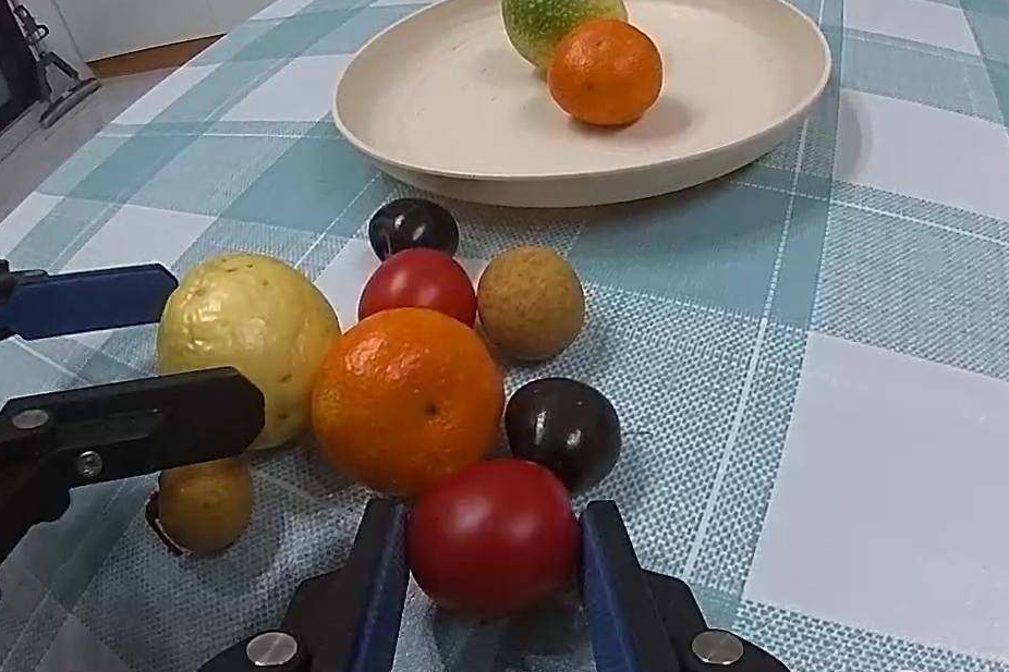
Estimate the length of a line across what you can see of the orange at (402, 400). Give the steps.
Real size ≈ 4.1 cm
Edge pixels: (320, 446), (488, 353)
Apparent size = √((488 − 320)² + (446 − 353)²) = 192 px
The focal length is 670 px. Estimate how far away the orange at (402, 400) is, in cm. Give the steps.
Depth = focal length × real size ÷ apparent size = 670 × 4.1 ÷ 192 = 14.3 cm
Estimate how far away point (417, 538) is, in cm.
11.9
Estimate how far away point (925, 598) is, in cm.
11.3
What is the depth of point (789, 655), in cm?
11.4
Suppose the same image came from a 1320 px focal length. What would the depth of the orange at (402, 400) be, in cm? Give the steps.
Depth = focal length × real size ÷ apparent size = 1320 × 4.1 ÷ 192 = 28.2 cm
